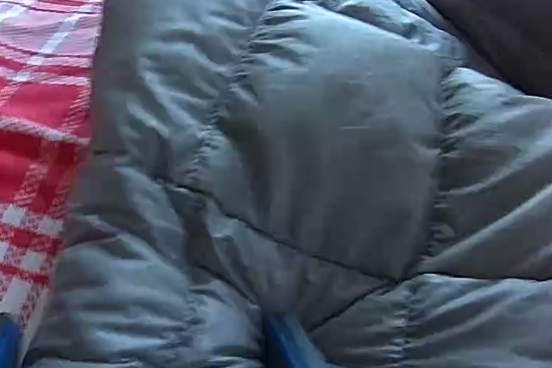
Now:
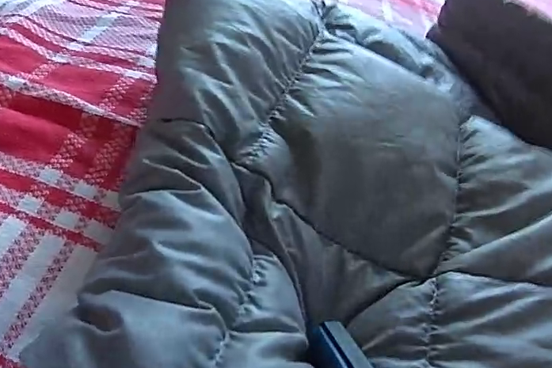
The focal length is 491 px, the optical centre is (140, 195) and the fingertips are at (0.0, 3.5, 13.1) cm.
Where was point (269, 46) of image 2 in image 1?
[204, 35]
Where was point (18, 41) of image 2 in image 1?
out of view
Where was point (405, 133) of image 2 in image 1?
[373, 108]
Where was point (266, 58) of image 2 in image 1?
[202, 50]
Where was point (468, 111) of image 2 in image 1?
[457, 66]
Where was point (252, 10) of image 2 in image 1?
[180, 2]
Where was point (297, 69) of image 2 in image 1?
[243, 49]
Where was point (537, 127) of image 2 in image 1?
[535, 73]
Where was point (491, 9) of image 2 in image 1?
out of view
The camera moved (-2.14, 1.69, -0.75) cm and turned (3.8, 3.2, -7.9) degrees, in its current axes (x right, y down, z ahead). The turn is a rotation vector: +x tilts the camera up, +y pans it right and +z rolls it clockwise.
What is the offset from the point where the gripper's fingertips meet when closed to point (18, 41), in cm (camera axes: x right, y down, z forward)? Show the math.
Same point in image 1: out of view, so can't triangulate
Estimated depth ≈ 22.1 cm
Right of the camera ≈ -5.8 cm
Down from the camera ≈ -7.4 cm
Offset = (right, down, depth) - fingertips = (-5.8, -7.4, 22.1) - (0.0, 3.5, 13.1) = (-5.8, -10.9, 9.0) cm
Is that point where the fingertips would close? no
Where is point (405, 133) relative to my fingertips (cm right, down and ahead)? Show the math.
Same point in image 1: (373, 108)
Lens distortion: too large to triangulate
Estimated depth ≈ 13.6 cm
Right of the camera ≈ 8.3 cm
Down from the camera ≈ -1.9 cm
Offset = (right, down, depth) - fingertips = (8.3, -1.9, 13.6) - (0.0, 3.5, 13.1) = (8.3, -5.4, 0.5) cm
Is that point where the fingertips would close? no
